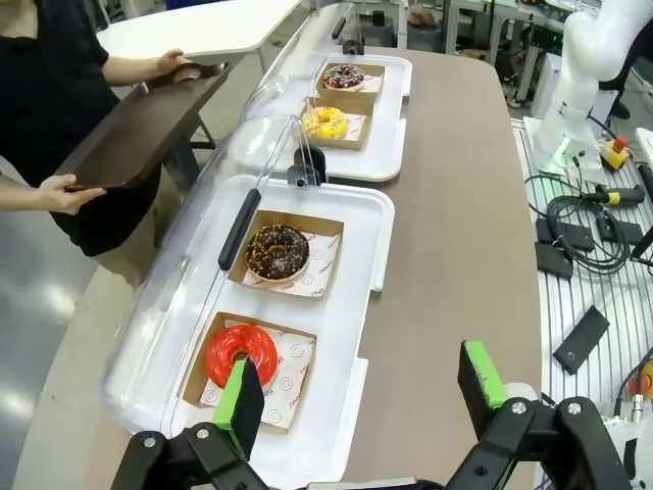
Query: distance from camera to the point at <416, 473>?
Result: 37.8 centimetres
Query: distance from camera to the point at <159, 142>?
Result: 59.6 centimetres
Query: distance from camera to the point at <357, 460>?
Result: 39.2 centimetres
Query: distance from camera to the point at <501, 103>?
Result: 76.6 centimetres
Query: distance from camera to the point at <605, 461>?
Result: 6.4 centimetres
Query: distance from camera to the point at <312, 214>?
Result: 59.2 centimetres
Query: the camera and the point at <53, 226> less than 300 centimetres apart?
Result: yes
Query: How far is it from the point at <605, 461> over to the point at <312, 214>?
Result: 54.8 centimetres
